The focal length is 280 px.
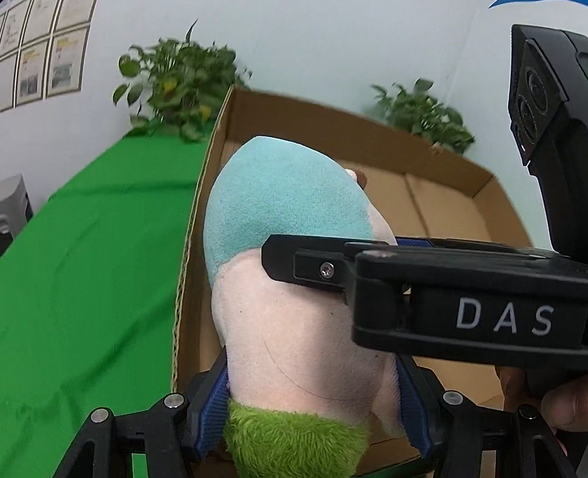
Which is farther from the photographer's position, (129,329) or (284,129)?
(284,129)

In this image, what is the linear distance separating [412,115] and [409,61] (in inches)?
11.69

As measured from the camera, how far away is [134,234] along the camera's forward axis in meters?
0.30

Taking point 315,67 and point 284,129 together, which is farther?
point 315,67

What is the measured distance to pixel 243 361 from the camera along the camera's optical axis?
0.09 meters

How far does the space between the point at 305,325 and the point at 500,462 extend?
0.274ft

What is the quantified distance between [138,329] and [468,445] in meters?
0.24

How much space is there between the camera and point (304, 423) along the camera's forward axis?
79mm

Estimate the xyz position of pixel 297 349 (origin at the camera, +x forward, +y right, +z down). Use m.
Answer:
(0.093, 0.001, 0.038)

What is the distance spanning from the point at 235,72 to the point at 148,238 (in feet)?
2.95

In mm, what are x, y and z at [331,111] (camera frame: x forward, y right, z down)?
(340, 47, -169)

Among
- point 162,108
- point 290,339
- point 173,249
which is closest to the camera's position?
point 290,339

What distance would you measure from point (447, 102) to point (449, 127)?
0.862ft

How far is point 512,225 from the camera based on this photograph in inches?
14.75

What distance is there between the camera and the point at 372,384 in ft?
0.30

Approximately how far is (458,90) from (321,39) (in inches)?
24.85

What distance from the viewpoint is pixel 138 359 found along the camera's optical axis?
18.5 cm

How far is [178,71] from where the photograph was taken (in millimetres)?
697

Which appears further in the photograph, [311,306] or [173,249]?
[173,249]

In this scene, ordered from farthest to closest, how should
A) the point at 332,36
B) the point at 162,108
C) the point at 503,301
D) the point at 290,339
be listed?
the point at 332,36, the point at 162,108, the point at 290,339, the point at 503,301

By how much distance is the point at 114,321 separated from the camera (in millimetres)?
207

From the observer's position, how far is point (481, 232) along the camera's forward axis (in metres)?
0.41

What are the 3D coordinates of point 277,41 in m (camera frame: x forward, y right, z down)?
(0.871, -0.076, -0.759)
